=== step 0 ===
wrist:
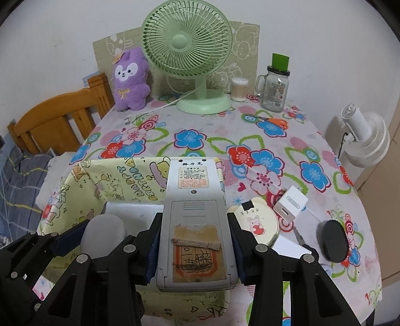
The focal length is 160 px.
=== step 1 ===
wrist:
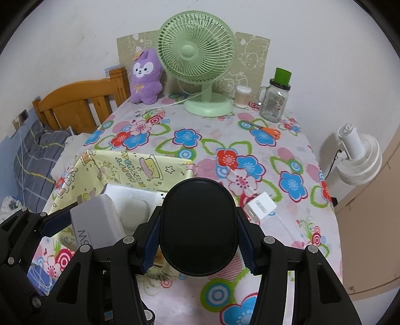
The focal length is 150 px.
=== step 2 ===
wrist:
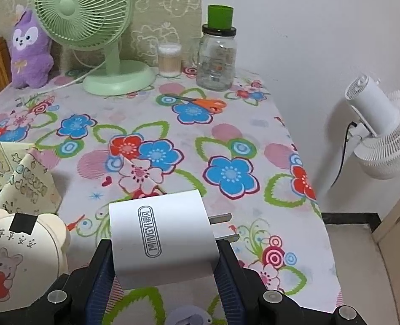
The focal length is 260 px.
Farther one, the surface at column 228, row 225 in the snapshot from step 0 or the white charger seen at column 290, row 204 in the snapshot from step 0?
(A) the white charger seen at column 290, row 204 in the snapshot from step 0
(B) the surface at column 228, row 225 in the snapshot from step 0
A
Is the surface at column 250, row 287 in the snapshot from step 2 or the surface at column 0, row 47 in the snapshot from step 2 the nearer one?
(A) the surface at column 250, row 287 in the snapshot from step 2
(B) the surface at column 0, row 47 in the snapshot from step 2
A
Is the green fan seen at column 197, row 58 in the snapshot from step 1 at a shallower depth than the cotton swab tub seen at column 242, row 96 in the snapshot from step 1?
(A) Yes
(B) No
A
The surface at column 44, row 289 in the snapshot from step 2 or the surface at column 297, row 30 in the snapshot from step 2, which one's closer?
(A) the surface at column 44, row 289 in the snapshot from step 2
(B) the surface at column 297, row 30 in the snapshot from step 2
A
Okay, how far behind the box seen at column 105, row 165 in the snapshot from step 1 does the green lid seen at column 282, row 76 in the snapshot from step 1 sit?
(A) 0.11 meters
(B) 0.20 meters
A
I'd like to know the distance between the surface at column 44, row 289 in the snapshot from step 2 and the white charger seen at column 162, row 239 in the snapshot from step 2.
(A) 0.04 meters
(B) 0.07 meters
B
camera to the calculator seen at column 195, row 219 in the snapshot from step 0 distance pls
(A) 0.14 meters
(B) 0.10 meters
B
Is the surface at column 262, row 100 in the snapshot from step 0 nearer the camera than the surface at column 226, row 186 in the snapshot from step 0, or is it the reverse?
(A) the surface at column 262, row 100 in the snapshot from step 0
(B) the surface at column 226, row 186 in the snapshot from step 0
B
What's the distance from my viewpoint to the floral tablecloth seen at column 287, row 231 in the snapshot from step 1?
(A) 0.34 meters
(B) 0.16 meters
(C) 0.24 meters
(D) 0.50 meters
C
